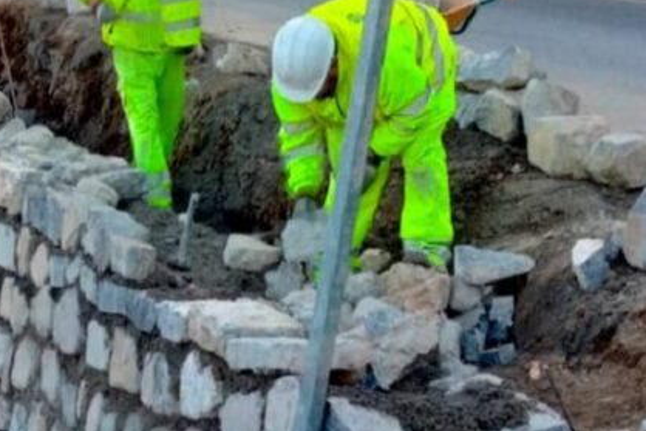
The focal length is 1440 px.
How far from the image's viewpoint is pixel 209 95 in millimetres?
8835

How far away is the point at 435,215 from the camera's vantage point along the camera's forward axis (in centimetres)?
608

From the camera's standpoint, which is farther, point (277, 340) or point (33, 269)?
point (33, 269)

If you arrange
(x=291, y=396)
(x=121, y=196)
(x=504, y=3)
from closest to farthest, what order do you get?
(x=291, y=396)
(x=121, y=196)
(x=504, y=3)

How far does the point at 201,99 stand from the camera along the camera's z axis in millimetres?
8855

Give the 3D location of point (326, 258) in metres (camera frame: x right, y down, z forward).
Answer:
(0.01, 0.13, 4.28)

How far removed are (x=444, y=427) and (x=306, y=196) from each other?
7.05 feet

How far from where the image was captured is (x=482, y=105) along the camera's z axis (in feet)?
23.4

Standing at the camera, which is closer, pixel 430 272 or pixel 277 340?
pixel 277 340

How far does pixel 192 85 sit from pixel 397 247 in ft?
8.55

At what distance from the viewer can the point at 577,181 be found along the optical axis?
650 centimetres

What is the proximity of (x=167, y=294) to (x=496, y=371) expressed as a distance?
1.27 meters

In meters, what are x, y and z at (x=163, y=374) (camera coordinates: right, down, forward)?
(-0.59, 0.59, 5.31)

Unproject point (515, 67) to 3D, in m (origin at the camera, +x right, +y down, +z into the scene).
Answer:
(0.97, -0.75, 7.34)

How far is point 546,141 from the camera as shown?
662 cm

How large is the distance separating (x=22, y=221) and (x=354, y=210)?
2789 mm

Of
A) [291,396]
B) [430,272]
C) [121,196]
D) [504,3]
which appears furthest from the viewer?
[504,3]

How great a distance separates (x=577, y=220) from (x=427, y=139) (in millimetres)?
732

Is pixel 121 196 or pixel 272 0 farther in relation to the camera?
pixel 272 0

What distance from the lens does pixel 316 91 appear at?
5.93m

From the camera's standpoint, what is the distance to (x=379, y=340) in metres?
4.98

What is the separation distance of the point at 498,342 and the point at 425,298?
345 mm

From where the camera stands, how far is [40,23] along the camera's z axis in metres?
10.9
